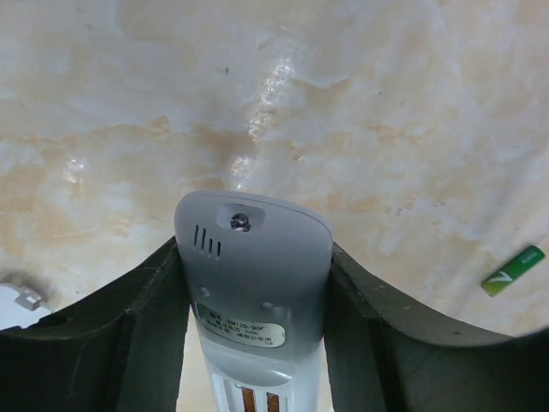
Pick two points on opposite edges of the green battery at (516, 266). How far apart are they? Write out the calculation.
Actual size ≈ 4.4 cm
Endpoints: (485, 290), (540, 248)
Size in pixels = √((540 − 485)² + (290 − 248)²) = 69 px
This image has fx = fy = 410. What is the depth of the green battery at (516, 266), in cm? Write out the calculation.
Depth = focal length × actual size ÷ size in pixels = 410 × 4.4 ÷ 69 = 26.1 cm
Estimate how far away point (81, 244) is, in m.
0.178
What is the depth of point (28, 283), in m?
0.181
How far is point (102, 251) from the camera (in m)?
0.183
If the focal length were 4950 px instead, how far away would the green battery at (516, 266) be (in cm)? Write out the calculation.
Depth = focal length × actual size ÷ size in pixels = 4950 × 4.4 ÷ 69 = 315.7 cm
